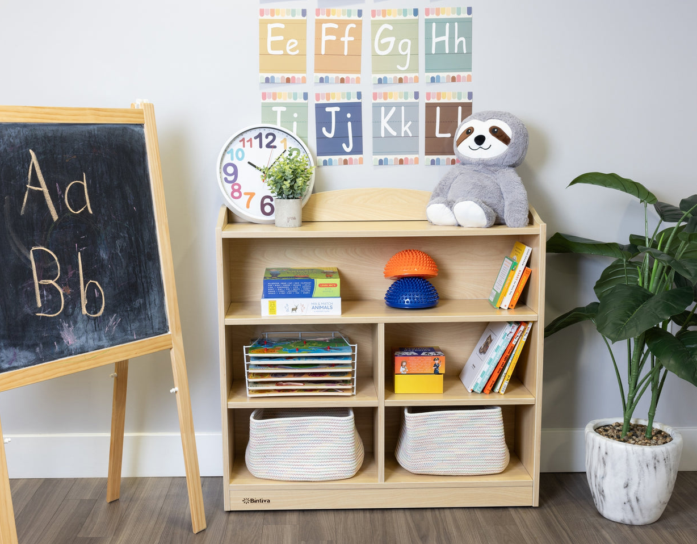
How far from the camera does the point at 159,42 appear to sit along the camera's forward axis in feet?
6.94

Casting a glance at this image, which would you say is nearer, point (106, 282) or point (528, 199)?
point (106, 282)

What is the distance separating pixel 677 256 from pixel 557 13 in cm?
91

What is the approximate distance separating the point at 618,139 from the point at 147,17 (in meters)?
1.66

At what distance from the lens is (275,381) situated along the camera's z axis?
6.81ft

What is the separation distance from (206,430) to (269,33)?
1.42 metres

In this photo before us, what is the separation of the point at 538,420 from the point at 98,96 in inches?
71.4

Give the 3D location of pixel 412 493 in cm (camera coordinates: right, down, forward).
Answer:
(21, 73, 207)

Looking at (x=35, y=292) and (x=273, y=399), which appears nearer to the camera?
(x=35, y=292)

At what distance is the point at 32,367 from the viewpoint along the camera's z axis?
1.58 m

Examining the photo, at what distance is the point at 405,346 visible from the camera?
2.28 m

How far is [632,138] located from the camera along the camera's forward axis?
7.31 feet

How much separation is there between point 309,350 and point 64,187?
0.88 meters

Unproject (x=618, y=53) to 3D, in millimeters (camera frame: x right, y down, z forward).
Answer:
(920, -742, 2185)

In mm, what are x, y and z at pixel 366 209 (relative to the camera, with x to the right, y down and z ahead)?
(60, -212, 2149)

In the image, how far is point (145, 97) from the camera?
7.03 feet

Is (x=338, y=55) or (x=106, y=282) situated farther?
(x=338, y=55)

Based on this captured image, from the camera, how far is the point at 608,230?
228cm

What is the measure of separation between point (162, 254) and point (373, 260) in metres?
0.74

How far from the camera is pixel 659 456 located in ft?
6.33

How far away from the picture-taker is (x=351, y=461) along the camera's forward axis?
2.05 metres
